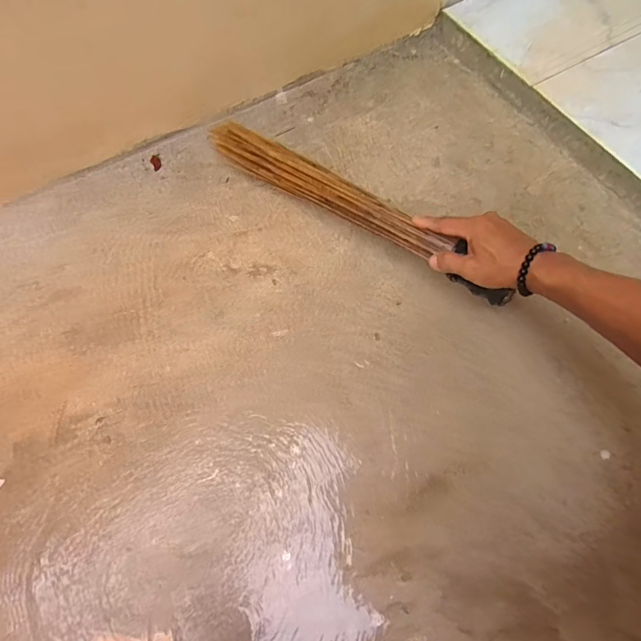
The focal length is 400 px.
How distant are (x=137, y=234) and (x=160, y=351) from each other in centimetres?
19.0

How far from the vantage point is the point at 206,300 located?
1.813 ft

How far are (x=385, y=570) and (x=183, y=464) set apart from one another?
0.830 feet

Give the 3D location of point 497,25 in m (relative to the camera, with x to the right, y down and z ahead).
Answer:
(0.298, -0.497, 0.674)

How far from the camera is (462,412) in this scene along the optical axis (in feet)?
1.596

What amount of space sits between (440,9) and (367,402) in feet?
2.284

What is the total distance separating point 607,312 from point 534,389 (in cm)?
17.2

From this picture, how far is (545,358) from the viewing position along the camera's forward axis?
0.515 m

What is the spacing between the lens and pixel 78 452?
0.479 m

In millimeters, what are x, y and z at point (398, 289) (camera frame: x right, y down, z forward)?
(107, -42, 553)

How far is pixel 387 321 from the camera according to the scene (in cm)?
53.6

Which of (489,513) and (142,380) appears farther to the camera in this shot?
(142,380)

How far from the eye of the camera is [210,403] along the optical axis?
0.496m

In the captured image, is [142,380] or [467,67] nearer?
[142,380]

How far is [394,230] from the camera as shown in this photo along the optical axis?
1.651 ft

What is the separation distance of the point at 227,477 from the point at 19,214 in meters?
0.505

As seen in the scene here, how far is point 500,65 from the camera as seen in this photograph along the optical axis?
660 millimetres

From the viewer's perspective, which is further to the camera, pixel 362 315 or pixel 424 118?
pixel 424 118

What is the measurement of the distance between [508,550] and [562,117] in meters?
0.607

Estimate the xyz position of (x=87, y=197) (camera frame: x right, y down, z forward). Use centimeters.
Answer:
(-35.7, -18.8, 61.4)

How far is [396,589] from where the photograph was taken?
0.416 m
